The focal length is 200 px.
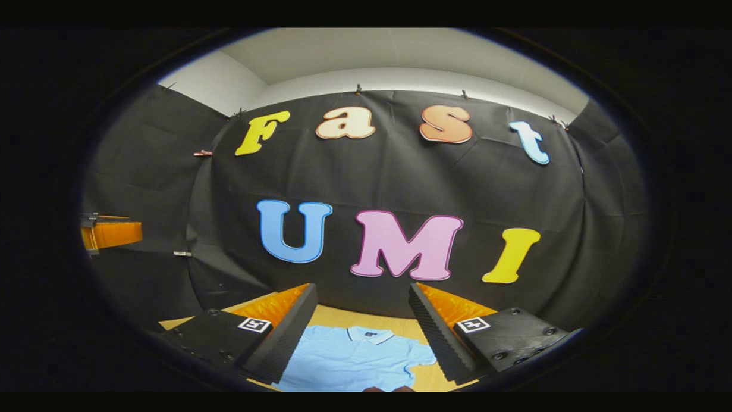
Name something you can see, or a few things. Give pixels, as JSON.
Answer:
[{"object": "shirt", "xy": [353, 361]}]

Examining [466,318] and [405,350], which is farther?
[405,350]

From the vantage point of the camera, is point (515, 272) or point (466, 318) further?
point (515, 272)

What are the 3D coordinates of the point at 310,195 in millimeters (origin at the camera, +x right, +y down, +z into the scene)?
(-207, -45, 690)

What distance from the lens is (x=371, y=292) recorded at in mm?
657

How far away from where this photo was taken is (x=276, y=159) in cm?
70.4

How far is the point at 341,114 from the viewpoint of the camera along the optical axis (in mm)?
709

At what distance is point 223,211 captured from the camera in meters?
0.627

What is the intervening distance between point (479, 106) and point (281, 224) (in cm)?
99.5

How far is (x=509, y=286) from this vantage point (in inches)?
21.47

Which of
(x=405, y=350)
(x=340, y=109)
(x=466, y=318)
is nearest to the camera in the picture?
(x=466, y=318)

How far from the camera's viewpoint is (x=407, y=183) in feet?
2.087

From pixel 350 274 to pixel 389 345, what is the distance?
365 mm

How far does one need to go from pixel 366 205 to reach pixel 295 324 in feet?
1.913

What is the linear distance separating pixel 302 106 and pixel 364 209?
1.996ft

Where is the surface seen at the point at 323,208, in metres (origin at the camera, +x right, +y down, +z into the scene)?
(-0.154, 0.008, 0.681)

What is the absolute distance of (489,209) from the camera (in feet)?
1.906

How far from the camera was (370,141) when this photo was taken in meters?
0.668
